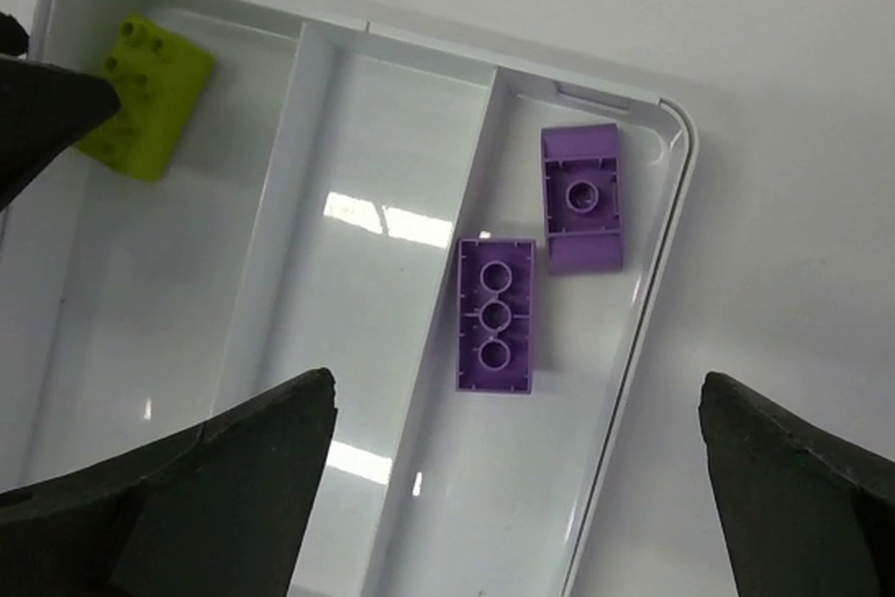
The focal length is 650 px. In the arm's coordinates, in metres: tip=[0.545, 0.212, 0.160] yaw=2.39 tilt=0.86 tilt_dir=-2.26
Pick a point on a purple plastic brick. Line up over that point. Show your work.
Purple plastic brick: at (497, 268)
Where the gripper would land: (551, 341)
Offset right in the picture ~ -0.021 m
Offset up in the picture ~ 0.033 m
Picture right, in the arm's axes = (cos(yaw), sin(yaw)) = (cos(2.39), sin(2.39)) = (-0.731, 0.683)
Picture up, in the arm's axes = (-sin(yaw), cos(yaw)) = (-0.683, -0.731)
Move = offset right * picture right + offset up * picture up = -0.021 * (-0.731, 0.683) + 0.033 * (-0.683, -0.731) = (-0.007, -0.038) m
Goal = tip + move = (0.545, 0.212) + (-0.007, -0.038) = (0.538, 0.174) m
Distance to move = sqrt((-0.007)**2 + (-0.038)**2) = 0.039 m
Already lined up (within 0.02 m)? 0.039 >= 0.02, so no
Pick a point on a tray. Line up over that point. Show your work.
Tray: at (354, 145)
Where the gripper would land: (551, 341)
Offset right in the picture ~ -0.088 m
Offset up in the picture ~ 0.089 m
Picture right, in the arm's axes = (cos(yaw), sin(yaw)) = (cos(2.39), sin(2.39)) = (-0.731, 0.683)
Picture up, in the arm's axes = (-sin(yaw), cos(yaw)) = (-0.683, -0.731)
Move = offset right * picture right + offset up * picture up = -0.088 * (-0.731, 0.683) + 0.089 * (-0.683, -0.731) = (0.004, -0.125) m
Goal = tip + move = (0.545, 0.212) + (0.004, -0.125) = (0.549, 0.087) m
Distance to move = sqrt(0.004**2 + (-0.125)**2) = 0.125 m
Already lined up (within 0.02 m)? 0.125 >= 0.02, so no
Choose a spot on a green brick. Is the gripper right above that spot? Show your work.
Green brick: at (158, 72)
Where the gripper would land: (551, 341)
Offset right in the picture ~ -0.167 m
Offset up in the picture ~ 0.117 m
Picture right, in the arm's axes = (cos(yaw), sin(yaw)) = (cos(2.39), sin(2.39)) = (-0.731, 0.683)
Picture up, in the arm's axes = (-sin(yaw), cos(yaw)) = (-0.683, -0.731)
Move = offset right * picture right + offset up * picture up = -0.167 * (-0.731, 0.683) + 0.117 * (-0.683, -0.731) = (0.042, -0.200) m
Goal = tip + move = (0.545, 0.212) + (0.042, -0.200) = (0.587, 0.012) m
Distance to move = sqrt(0.042**2 + (-0.200)**2) = 0.204 m
Lined up (within 0.02 m)? 0.204 >= 0.02, so no
